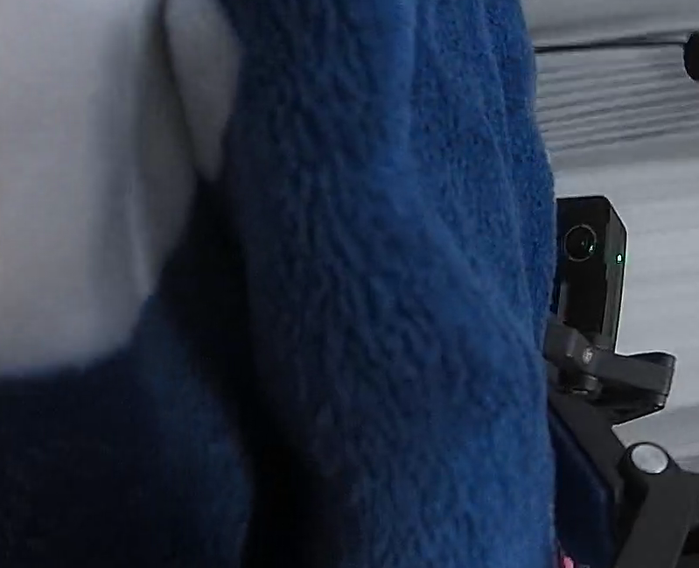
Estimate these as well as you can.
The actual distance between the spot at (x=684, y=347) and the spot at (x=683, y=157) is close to 0.51m.
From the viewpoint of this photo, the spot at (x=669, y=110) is 1.27m away.
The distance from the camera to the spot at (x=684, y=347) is 1.26m.
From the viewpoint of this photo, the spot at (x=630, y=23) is 1.31m away.
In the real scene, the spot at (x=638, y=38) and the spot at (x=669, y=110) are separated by 0.23m, point to point.
